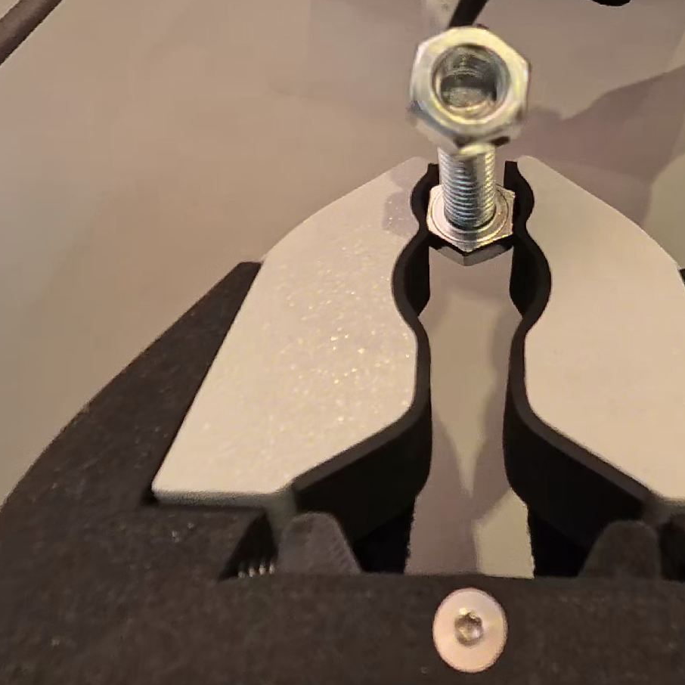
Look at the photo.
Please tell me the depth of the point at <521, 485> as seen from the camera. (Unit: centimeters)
7.8
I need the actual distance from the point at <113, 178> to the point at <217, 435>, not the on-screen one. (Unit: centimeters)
27.2
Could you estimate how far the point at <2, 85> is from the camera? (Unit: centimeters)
34.9
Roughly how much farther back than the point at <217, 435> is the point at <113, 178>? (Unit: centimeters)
23.8
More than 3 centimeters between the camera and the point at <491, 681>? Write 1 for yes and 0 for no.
1
